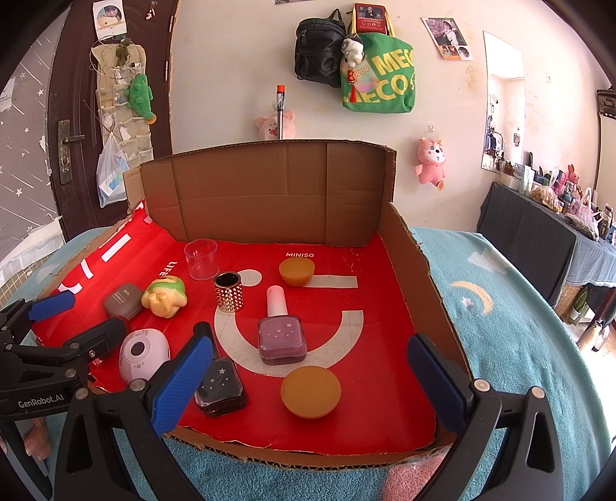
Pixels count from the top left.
| depth at the orange dome at pixel <311, 390> | 13 centimeters |
| the purple polish bottle at pixel <282, 333> depth from viewpoint | 17 centimeters |
| nearer item, the cardboard tray at pixel <423, 269> vs the surface at <335, 199> | The cardboard tray at pixel <423, 269> |
